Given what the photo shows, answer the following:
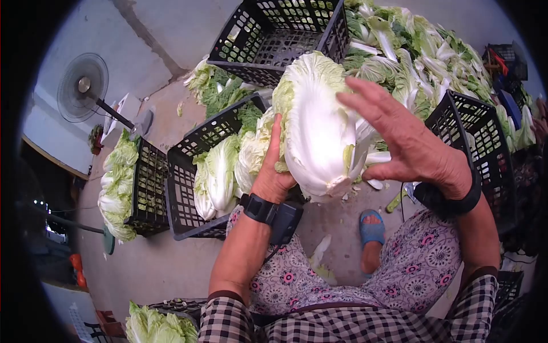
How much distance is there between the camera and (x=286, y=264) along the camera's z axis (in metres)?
0.309

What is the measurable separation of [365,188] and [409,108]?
37.1cm

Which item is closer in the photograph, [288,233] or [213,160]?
[288,233]

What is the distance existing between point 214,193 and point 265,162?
1.219 feet

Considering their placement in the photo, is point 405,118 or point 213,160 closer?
point 405,118

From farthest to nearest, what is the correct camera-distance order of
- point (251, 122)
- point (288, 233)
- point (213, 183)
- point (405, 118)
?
point (213, 183), point (251, 122), point (288, 233), point (405, 118)

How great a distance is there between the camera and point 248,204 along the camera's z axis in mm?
265

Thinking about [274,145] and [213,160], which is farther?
[213,160]

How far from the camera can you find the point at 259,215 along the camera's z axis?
0.855 ft

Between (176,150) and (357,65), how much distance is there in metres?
0.774

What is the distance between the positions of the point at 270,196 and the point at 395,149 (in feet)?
0.619

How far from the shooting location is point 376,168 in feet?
0.638

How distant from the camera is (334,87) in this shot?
227mm

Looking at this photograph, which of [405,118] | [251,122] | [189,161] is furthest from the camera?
[189,161]

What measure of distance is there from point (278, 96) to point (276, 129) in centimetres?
6.9

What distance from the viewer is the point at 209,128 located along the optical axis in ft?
1.827

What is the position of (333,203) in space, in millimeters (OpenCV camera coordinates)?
(164, 105, 626)

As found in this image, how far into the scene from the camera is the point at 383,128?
6.01 inches

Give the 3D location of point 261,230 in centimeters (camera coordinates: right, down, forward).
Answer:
(-4.2, 8.7, 26.7)

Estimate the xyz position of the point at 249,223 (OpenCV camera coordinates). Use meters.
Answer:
(-0.061, 0.075, 0.259)

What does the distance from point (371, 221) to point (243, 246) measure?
0.465 m

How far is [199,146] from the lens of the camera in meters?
0.608

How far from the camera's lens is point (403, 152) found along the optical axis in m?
0.155
